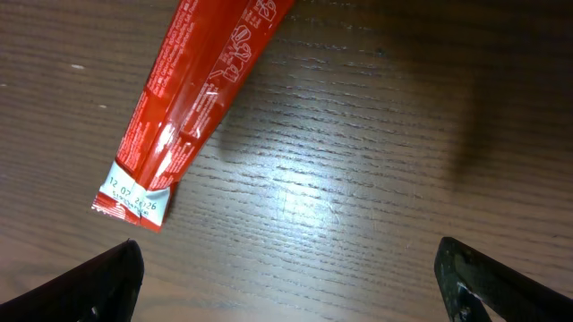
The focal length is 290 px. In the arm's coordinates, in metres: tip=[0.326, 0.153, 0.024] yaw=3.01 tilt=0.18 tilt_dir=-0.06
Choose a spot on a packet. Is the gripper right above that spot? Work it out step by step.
Packet: at (221, 29)
Spot straight below the gripper: (299, 203)
Error right in the image ≈ -0.024 m
Error up in the image ≈ 0.070 m
Image right, in the arm's axes = (cos(yaw), sin(yaw)) = (cos(3.01), sin(3.01)) = (-0.991, 0.131)
Image up, in the arm's axes = (-sin(yaw), cos(yaw)) = (-0.131, -0.991)
Move = error right × image right + error up × image up = -0.024 × (-0.991, 0.131) + 0.070 × (-0.131, -0.991) = (0.015, -0.073) m
Target = tip + move = (0.326, 0.153) + (0.015, -0.073) = (0.341, 0.080) m
Length of the move = √(0.015² + (-0.073)²) = 0.075 m
Lined up (within 0.02 m)? 0.075 ≥ 0.02, so no
